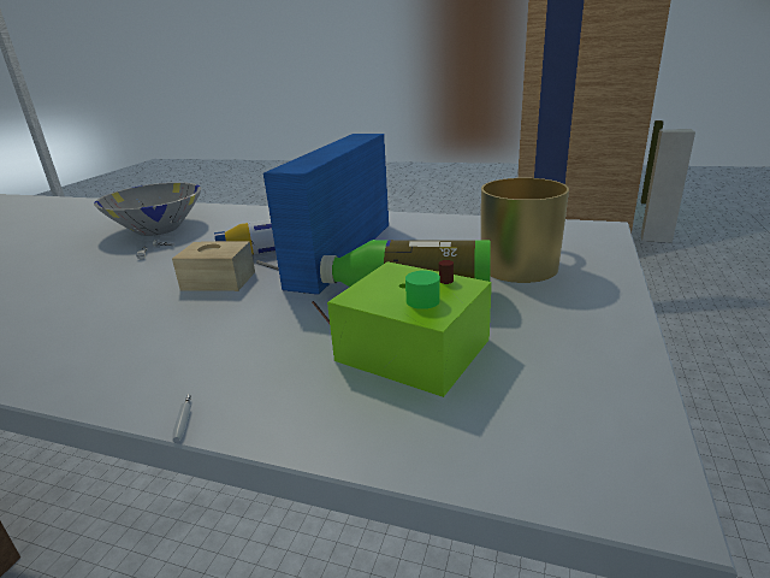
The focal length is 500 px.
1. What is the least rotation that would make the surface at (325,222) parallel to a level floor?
approx. 90 deg
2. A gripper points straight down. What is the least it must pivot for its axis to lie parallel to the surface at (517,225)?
approx. 1 deg
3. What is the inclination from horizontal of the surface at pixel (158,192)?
approx. 56 deg
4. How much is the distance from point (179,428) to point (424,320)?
approx. 19.3 cm
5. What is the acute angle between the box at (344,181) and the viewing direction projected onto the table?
approx. 21 deg
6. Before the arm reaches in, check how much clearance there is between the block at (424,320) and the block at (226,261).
approx. 18.7 cm
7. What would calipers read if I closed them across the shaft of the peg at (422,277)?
approx. 2.7 cm
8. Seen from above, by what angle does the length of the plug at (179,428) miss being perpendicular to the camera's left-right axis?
approx. 8 deg
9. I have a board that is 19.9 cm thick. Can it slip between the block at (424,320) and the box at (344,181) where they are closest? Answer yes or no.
no
